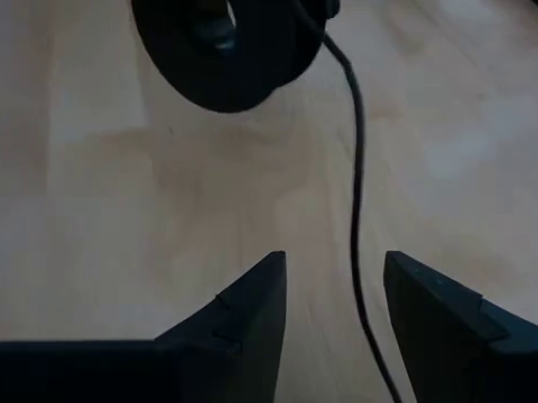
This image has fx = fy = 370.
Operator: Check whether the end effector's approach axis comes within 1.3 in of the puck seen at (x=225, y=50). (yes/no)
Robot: no
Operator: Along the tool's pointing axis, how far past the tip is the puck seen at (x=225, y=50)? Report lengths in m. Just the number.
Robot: 0.050
